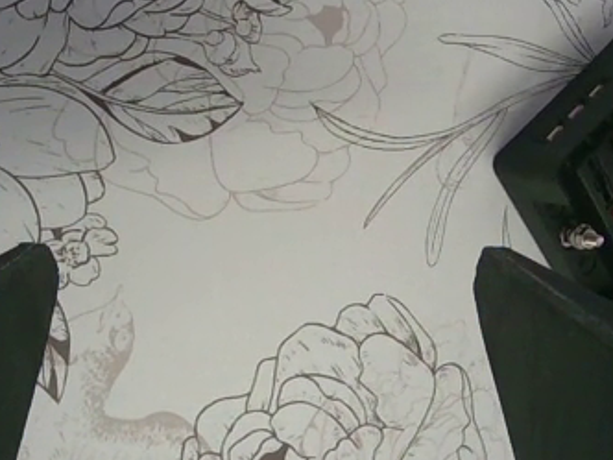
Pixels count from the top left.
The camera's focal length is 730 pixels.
Does the spot at <76, 459> lie beyond 100 mm of the camera?
=> yep
Does the spot at <240, 91> lie beyond 400 mm of the camera?
=> nope
Does the spot at <497, 209> lie beyond 370 mm of the camera?
=> nope
